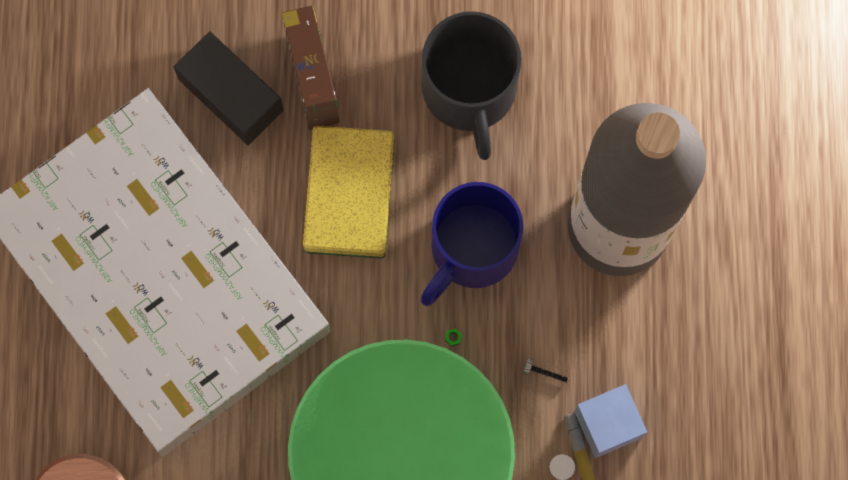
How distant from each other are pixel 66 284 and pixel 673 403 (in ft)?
1.694

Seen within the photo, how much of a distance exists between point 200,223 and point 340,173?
0.126 m

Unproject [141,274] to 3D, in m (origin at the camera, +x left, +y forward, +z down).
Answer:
(0.235, 1.804, 0.029)

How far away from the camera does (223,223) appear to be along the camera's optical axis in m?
1.813

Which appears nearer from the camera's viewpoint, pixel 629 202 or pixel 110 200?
pixel 629 202

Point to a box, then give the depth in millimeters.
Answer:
(157, 272), 1804 millimeters

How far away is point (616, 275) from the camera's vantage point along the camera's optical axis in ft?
6.048

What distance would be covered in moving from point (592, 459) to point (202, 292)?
0.353 m

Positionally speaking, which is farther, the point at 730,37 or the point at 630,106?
the point at 730,37

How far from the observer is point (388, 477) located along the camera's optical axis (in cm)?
180.5

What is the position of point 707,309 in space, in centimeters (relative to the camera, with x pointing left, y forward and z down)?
(-24.0, 184.0, 5.9)

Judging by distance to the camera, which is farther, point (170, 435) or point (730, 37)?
point (730, 37)

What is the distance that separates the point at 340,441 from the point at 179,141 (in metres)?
0.286

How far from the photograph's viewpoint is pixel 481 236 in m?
1.848

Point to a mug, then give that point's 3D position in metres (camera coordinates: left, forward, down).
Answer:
(471, 73), at (-0.041, 1.878, -0.144)

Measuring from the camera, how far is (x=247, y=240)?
181.0 cm

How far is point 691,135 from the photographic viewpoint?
63.44 inches

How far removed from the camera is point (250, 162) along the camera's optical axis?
186.5 centimetres

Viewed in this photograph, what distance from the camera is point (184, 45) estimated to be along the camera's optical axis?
1886mm
